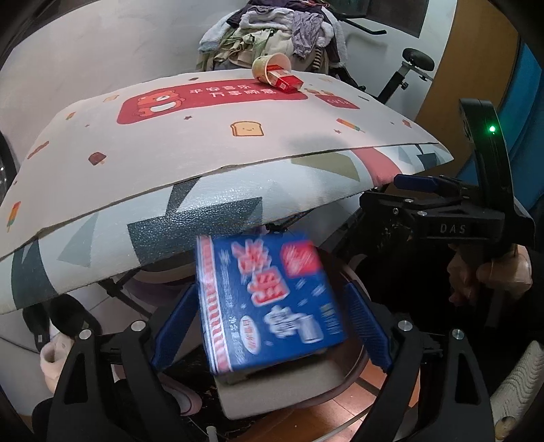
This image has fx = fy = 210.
Seen from the camera, the blue ice-cream box at (268, 302) lies at a depth of 10.7 centimetres.
Of the brown trash bin at (353, 370) and the point at (421, 137), the more remote from the camera is the point at (421, 137).
In the real scene, the point at (421, 137) and the point at (130, 240) are separated by 60.9 centimetres, point to point.
From where the picture was taken, the point at (130, 240) is about 14.0 centimetres away.
